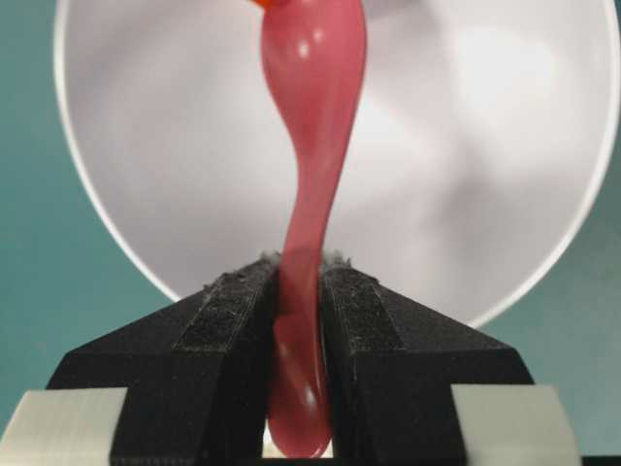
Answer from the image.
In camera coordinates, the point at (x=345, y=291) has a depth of 4.7 in.
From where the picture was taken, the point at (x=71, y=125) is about 7.2 in away.
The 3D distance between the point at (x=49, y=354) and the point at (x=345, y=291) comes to 9.9 in.
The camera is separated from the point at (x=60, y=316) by 12.2 in.
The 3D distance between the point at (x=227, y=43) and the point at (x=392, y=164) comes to 2.7 in.
